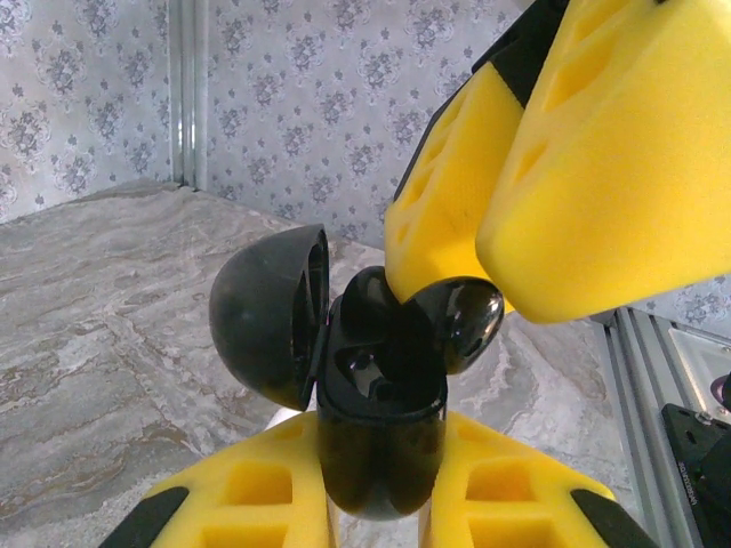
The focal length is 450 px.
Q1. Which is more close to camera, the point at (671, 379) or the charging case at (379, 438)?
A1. the charging case at (379, 438)

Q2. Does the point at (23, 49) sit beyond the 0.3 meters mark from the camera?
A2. yes

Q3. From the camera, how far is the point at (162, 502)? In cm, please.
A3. 6.5 centimeters

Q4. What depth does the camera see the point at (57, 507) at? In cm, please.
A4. 26.8 centimeters

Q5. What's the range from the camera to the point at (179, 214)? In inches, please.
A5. 24.7 inches

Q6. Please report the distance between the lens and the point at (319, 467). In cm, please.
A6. 7.4 centimeters

